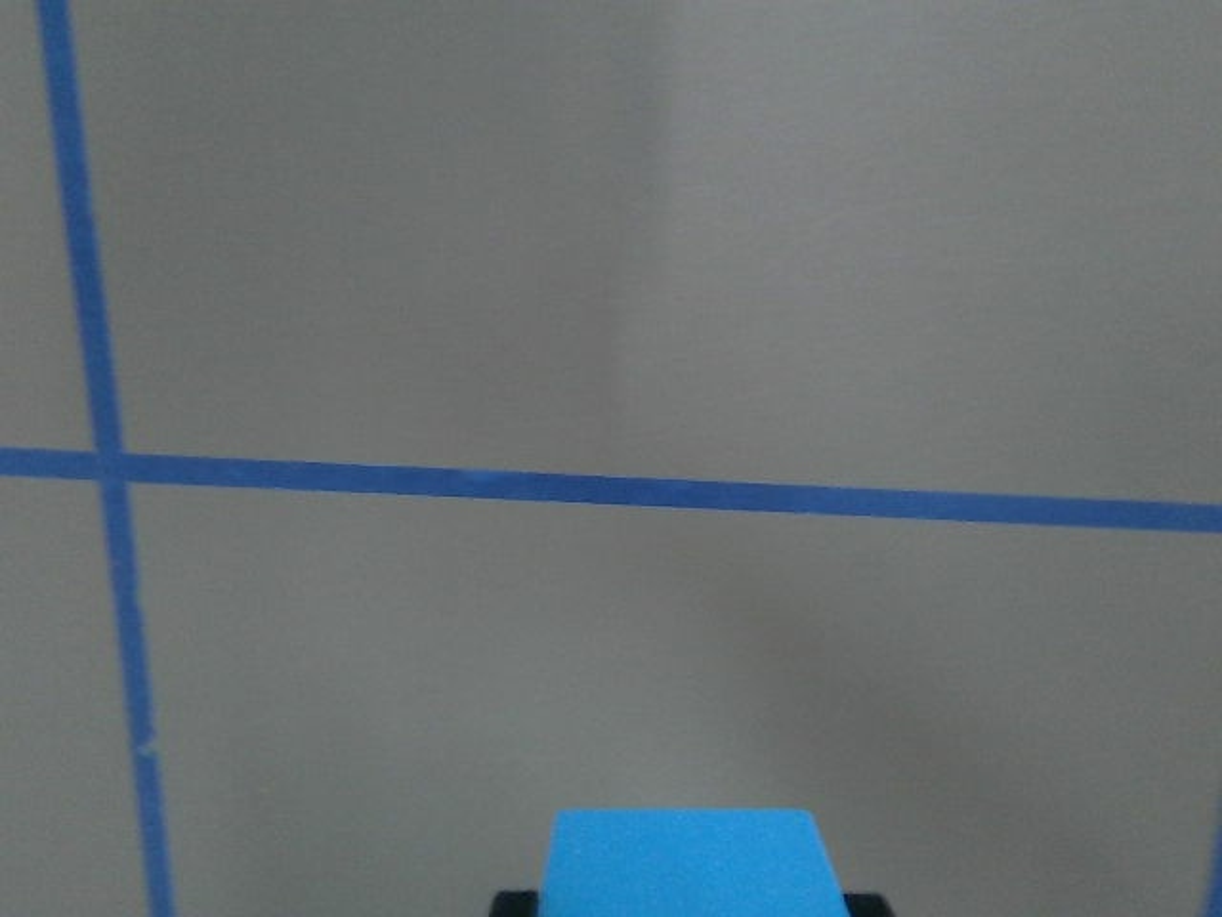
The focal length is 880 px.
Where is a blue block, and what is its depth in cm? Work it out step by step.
Pixel: (621, 860)
Edges: (548, 863), (829, 863)
Apparent span = 829 − 548 = 281 px
Actual span ≈ 4.8 cm
Distance = focal length × actual span / apparent span = 880 × 4.8 / 281 = 15.0 cm
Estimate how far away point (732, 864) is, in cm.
15.2
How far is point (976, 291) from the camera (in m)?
0.271
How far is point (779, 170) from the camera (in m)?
0.265
